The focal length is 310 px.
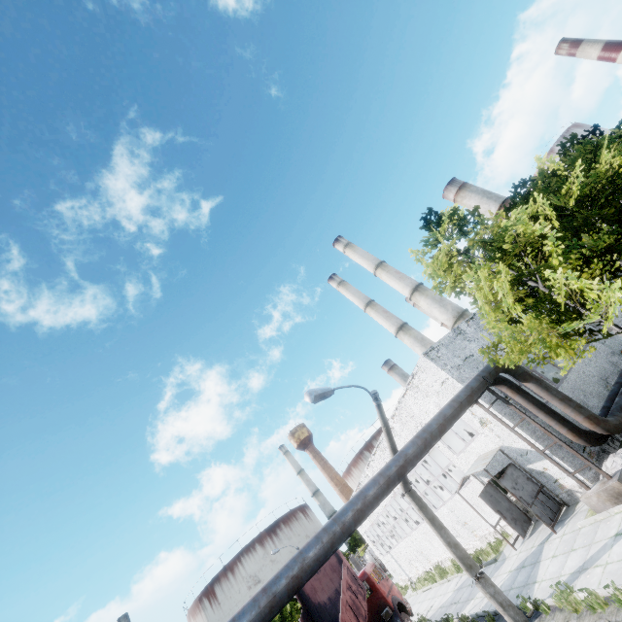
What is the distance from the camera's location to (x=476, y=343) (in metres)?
16.6

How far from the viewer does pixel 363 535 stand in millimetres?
31625

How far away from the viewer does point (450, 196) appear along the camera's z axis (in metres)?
78.4

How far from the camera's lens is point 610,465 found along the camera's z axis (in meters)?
11.0

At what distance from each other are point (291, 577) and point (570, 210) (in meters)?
15.1

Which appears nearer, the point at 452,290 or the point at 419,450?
the point at 419,450

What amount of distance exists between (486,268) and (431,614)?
1911cm

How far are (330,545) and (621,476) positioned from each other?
30.3ft

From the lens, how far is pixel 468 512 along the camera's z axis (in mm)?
17656

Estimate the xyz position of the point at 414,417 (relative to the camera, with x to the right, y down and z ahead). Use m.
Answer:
(6.02, 6.19, 18.09)

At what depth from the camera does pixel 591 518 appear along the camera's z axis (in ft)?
33.7

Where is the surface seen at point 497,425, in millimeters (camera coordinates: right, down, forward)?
(8299, 5092, 13867)

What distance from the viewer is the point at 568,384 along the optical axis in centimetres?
1505

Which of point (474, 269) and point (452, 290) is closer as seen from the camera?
point (474, 269)

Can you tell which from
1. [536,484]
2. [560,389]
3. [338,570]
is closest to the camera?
[536,484]

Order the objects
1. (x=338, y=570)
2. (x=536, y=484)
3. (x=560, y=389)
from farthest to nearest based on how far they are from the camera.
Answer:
(x=338, y=570)
(x=560, y=389)
(x=536, y=484)

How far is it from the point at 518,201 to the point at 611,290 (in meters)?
10.5

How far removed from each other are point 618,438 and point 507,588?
25.1 ft

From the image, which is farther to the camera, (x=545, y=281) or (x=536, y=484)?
(x=536, y=484)

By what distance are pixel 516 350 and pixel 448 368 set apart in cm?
535

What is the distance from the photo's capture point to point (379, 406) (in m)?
10.6

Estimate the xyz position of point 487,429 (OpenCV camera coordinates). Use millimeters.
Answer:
(8149, 5455, 14367)

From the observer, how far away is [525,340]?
33.9 feet
